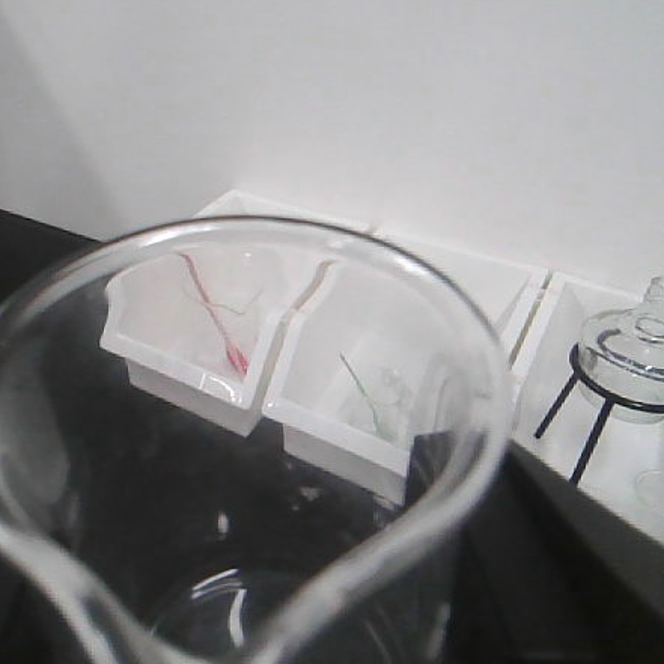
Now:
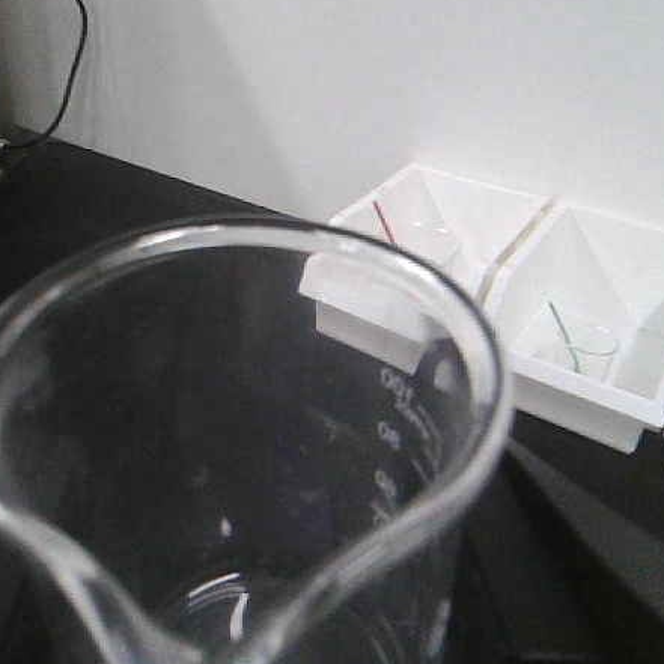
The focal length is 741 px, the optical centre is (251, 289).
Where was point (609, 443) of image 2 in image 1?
hidden
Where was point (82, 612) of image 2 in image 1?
on the gripper
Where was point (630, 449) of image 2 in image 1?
hidden
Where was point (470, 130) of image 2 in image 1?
[285, 153]
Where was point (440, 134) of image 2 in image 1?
[256, 158]
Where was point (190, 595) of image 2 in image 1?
moved
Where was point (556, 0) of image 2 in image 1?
[353, 12]
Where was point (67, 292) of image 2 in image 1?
moved
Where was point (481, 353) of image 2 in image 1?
on the gripper
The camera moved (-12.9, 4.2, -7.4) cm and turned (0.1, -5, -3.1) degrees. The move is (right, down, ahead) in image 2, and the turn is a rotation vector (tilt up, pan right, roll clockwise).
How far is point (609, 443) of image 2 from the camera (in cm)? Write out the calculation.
In image 1: hidden, so can't triangulate
Depth ≈ 61.5 cm
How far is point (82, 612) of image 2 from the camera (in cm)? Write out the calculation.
In image 1: it moves with the camera, so can't triangulate
Depth ≈ 7.9 cm
